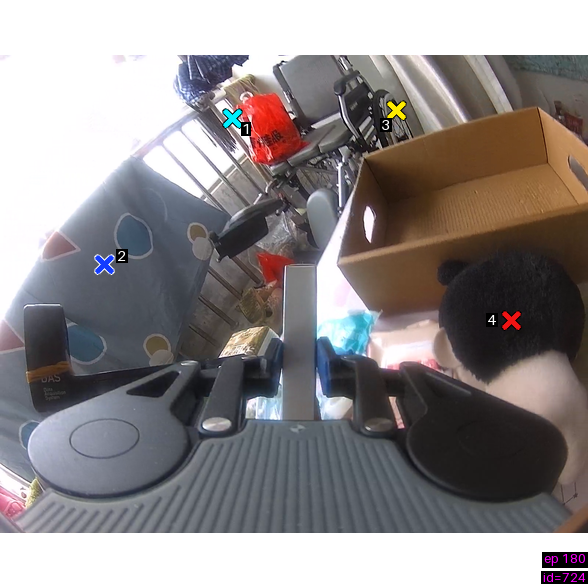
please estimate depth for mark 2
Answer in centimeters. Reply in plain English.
103 centimetres or so.
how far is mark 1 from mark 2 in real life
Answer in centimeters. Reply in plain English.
I'd say 122 centimetres.
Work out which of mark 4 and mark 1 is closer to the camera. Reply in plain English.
It looks like mark 4 is nearer.
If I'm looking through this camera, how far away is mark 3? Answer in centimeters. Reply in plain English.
Somewhere near 110 centimetres.
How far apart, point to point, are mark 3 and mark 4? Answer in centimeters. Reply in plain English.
Looks like 130 centimetres.
